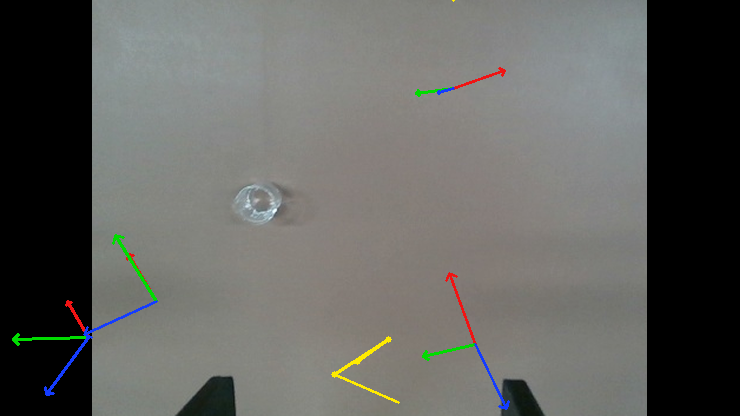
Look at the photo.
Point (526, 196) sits 610 millimeters from the camera.
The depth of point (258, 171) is 613 millimeters.
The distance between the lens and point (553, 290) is 635 millimeters.
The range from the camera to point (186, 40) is 585 millimeters.
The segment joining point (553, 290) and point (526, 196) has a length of 146 millimeters.
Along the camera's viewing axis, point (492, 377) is 663 millimeters out.
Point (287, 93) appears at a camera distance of 593 millimeters.
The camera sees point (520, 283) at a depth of 633 millimeters.
